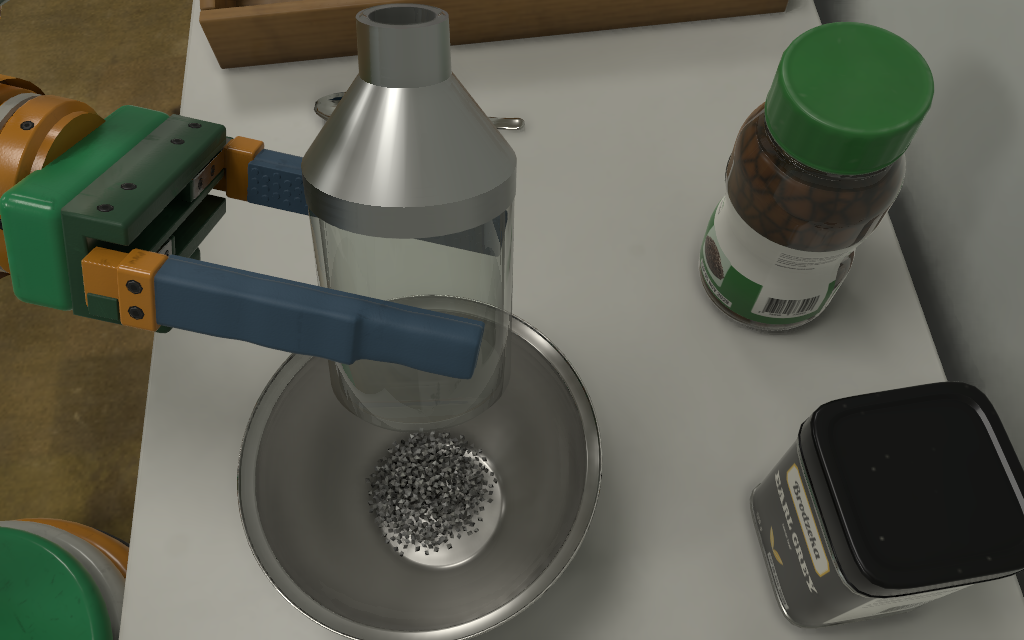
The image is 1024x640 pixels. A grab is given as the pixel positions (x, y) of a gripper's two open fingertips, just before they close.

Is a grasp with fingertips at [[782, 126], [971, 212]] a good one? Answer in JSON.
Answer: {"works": false, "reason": "finger_hits_object"}

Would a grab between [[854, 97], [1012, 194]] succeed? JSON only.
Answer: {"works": false, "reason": "finger_hits_object"}

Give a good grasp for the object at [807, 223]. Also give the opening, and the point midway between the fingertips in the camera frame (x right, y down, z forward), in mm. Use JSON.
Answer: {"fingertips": [[739, 100], [925, 169]], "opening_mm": 86, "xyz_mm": [143, -84, 381]}

